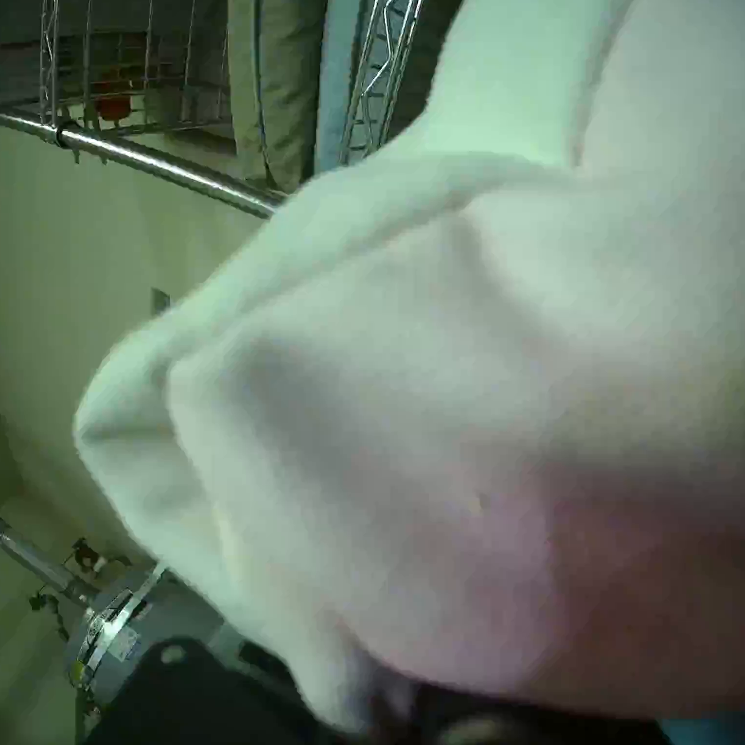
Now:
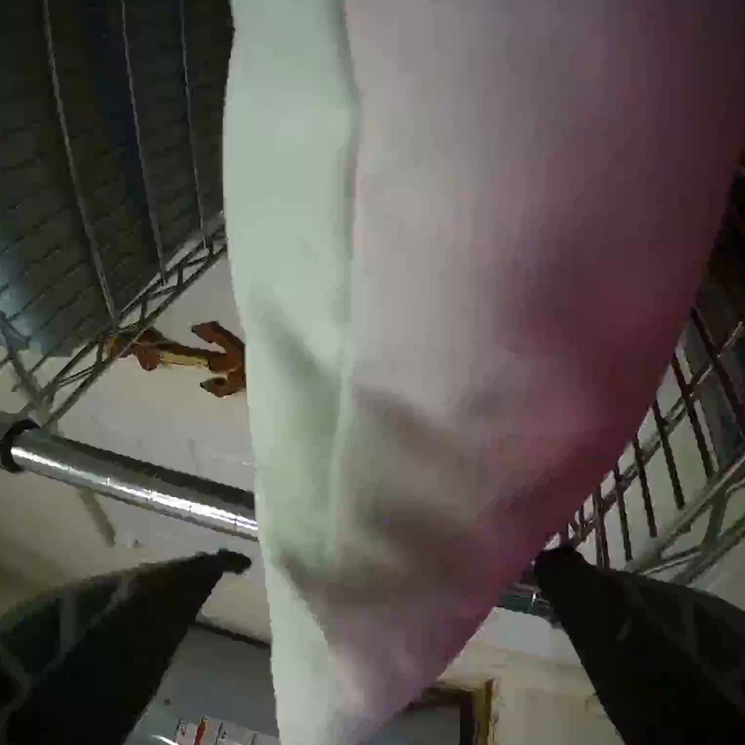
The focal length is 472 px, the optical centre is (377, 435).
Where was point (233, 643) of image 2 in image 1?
hidden
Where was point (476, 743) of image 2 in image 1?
out of view
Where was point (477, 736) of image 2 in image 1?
out of view
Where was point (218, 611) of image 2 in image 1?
hidden
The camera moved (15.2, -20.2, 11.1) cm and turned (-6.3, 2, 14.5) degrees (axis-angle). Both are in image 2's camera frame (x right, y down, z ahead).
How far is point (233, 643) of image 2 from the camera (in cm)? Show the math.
Same point in image 1: hidden, so can't triangulate
Estimated depth ≈ 191.6 cm
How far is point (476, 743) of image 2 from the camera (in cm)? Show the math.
Same point in image 1: out of view, so can't triangulate
Estimated depth ≈ 161.7 cm
